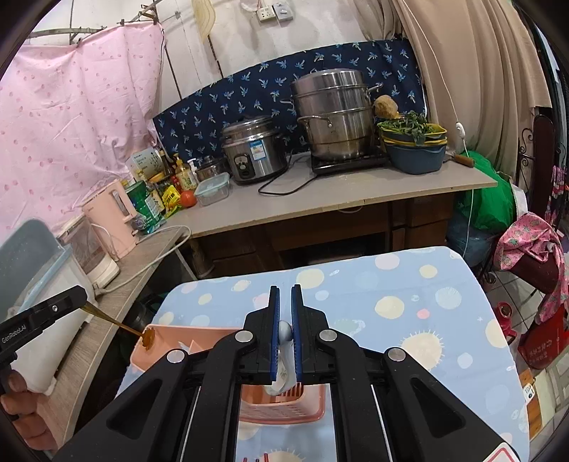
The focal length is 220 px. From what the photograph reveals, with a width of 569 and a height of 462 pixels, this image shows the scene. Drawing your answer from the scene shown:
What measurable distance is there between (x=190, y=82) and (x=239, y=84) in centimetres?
35.9

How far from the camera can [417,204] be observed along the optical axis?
25.65 inches

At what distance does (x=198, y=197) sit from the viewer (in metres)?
0.808

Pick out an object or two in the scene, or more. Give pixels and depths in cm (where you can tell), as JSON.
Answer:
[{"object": "blue dotted tablecloth", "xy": [391, 284], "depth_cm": 34.2}, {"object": "thin gold fork", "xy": [117, 324]}, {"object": "white ceramic spoon", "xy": [283, 382]}, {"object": "pink slotted utensil basket", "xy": [185, 334], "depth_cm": 20.6}]

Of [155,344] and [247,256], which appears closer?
[155,344]

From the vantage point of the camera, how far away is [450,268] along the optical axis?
1.054 ft

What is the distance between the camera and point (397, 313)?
0.293 m

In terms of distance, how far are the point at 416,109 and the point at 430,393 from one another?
109.6 cm

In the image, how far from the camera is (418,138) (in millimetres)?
498

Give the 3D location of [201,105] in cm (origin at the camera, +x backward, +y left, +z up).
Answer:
(-94.3, 44.4, 70.0)

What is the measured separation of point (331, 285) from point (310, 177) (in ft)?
1.664

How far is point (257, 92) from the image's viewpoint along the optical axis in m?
0.892

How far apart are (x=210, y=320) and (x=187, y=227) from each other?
15.92 inches

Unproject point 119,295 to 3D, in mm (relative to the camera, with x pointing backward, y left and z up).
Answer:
(-433, 428, -144)

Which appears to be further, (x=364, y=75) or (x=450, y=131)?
(x=364, y=75)

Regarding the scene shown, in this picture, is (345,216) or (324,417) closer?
(324,417)

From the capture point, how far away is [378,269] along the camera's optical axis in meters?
0.382

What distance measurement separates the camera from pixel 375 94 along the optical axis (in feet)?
2.642
